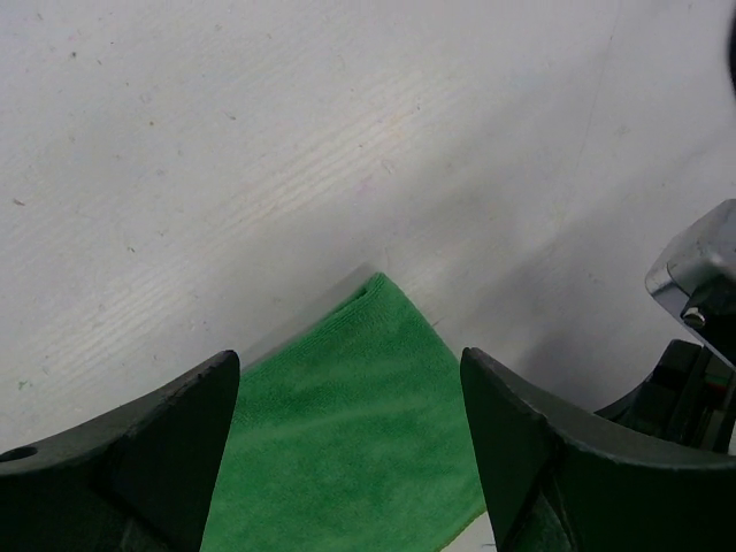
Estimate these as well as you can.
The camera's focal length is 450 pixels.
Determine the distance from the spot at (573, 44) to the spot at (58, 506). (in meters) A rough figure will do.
My estimate is 0.28 meters.
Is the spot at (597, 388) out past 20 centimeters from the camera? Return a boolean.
true
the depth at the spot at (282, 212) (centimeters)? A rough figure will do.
23 centimeters from the camera.
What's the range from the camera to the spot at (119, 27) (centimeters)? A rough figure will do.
21 centimeters, roughly.
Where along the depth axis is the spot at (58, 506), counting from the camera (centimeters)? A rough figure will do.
Approximately 6 centimeters.
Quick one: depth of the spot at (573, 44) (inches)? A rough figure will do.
I'd estimate 9 inches.
